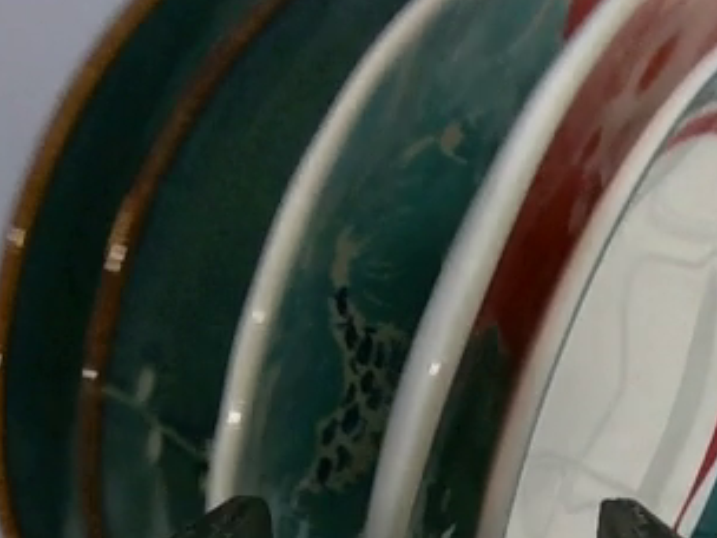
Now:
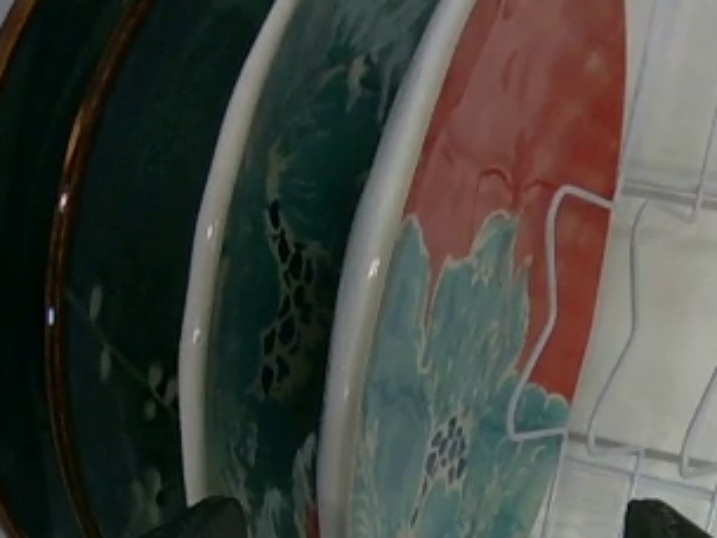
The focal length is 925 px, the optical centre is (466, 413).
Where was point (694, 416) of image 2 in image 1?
out of view
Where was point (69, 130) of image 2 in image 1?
[123, 198]
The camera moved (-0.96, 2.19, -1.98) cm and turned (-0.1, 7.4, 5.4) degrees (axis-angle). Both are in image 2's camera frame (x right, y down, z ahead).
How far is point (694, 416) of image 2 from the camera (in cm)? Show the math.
Same point in image 1: out of view, so can't triangulate
Estimated depth ≈ 36.0 cm
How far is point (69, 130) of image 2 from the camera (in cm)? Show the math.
Same point in image 1: (123, 198)
Lens distortion: small
Without the rotation = (123, 198) rotated by (0.1, -7.4, -5.4) degrees = (-41, 224)
Parallax in x = -41 - 69 = -110 px
Pixels from centre = -41 - 466 = -507 px
Depth = (focal length * move right - pixels from centre * move ahead) / parallax = (925 * (-0.96) - (-507) * (-1.98)) / (-110) = (-888 - 1003.86) / (-110) = -1891.86 / (-110) = 17.2 cm
